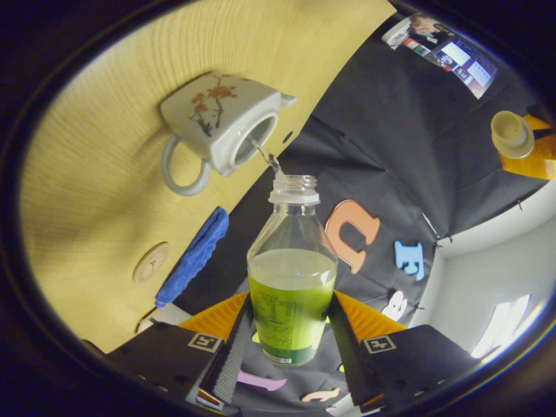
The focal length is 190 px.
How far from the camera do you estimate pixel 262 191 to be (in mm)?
744

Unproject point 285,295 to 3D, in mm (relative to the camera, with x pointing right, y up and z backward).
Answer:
(4, -57, -97)

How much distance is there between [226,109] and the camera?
0.231ft

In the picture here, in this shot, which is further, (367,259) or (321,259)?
(367,259)

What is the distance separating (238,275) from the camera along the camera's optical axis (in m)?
0.62

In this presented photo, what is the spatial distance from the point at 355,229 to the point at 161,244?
826mm

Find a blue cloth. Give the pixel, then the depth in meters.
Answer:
(195, 258), 0.407 meters

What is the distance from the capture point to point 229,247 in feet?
2.10

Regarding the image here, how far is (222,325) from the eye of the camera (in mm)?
84

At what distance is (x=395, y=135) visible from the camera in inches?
27.44

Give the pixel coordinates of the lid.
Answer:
[510, 134]

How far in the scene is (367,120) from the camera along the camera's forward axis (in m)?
0.71

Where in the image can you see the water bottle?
[291,278]

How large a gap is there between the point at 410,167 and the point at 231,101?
1.09 meters

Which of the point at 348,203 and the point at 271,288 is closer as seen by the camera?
the point at 271,288

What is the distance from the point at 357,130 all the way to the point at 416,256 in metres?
1.05

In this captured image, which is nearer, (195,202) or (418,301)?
(195,202)

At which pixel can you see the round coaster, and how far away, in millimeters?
(150, 262), 224 millimeters

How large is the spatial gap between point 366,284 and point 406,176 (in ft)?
2.45

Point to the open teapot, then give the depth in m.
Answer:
(217,124), 0.069 m

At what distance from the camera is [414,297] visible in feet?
2.99

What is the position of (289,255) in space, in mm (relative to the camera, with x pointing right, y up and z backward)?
(7, -31, -104)
